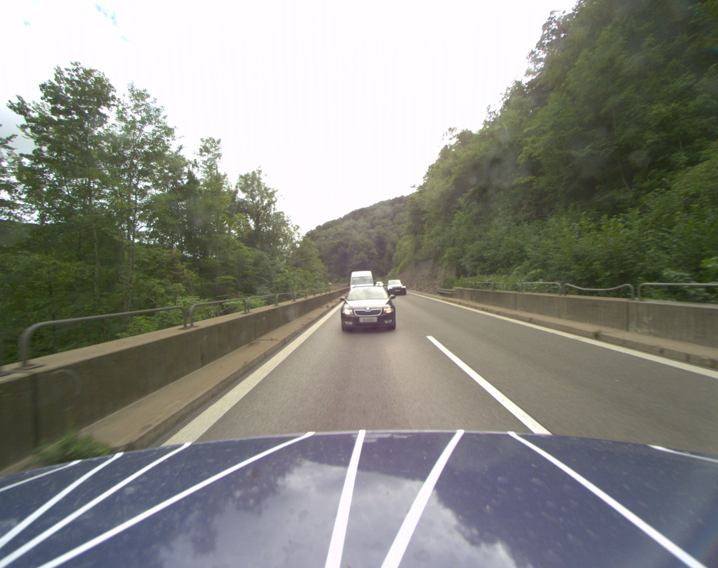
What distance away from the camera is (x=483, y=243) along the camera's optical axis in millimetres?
24054

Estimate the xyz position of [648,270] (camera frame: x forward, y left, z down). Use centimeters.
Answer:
(972, -980, -46)

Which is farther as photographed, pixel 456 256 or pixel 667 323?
pixel 456 256

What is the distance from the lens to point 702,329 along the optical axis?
5.11 meters

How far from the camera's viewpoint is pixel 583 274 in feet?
39.5

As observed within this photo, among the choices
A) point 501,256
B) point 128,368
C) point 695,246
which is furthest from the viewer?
point 501,256

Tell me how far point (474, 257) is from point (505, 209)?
5.68 m

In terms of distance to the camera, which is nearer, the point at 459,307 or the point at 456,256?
the point at 459,307

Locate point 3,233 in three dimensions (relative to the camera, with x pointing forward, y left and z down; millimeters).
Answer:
(22487, 27102, -3856)

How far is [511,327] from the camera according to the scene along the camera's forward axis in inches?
369

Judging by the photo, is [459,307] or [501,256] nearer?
[459,307]

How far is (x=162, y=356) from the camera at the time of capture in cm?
416

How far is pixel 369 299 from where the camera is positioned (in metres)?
12.3

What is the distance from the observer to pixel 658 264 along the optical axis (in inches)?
403

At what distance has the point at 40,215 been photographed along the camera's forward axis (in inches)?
945

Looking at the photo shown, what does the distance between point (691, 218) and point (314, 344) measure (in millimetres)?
13583

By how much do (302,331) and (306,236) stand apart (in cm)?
4994

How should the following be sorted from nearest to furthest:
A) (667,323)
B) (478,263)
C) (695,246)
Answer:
1. (667,323)
2. (695,246)
3. (478,263)

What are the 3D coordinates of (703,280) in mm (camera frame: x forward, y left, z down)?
(8382, -10100, -103)

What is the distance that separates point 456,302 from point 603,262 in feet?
24.9

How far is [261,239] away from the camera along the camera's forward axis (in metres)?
43.8

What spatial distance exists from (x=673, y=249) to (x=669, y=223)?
175 centimetres

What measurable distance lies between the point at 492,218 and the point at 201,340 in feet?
82.1
